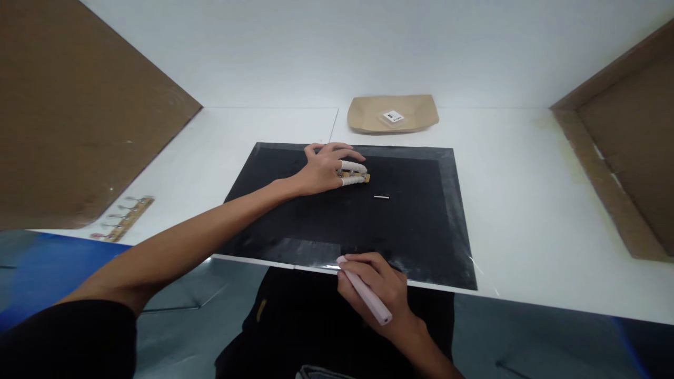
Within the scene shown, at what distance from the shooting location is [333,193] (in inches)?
12.59

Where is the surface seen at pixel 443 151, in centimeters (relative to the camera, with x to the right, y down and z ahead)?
(21.3, -10.2, 34.3)

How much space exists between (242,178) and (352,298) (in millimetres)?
345

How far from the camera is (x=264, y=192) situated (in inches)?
9.52

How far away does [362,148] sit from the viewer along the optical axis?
36.6 cm

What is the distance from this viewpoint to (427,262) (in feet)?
0.84

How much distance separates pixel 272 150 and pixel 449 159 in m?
0.38

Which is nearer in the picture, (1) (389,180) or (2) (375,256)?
(2) (375,256)

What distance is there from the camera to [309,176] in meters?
0.26

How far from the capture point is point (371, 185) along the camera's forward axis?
323mm

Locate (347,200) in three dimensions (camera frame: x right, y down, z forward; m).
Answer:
(0.013, 0.030, 0.311)

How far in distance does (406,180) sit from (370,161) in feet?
0.29

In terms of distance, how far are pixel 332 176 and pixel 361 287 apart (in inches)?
7.68

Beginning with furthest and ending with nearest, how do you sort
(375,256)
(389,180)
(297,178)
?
(389,180) > (297,178) > (375,256)

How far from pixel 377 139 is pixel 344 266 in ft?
1.13

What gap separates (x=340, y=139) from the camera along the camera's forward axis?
402 millimetres

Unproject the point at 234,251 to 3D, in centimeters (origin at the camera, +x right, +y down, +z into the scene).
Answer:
(-18.6, 14.6, 28.9)

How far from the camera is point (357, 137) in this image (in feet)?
1.32

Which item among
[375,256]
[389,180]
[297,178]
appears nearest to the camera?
[375,256]

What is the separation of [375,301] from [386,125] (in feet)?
1.36

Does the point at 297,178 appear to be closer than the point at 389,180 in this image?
Yes

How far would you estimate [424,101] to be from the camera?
0.36 metres
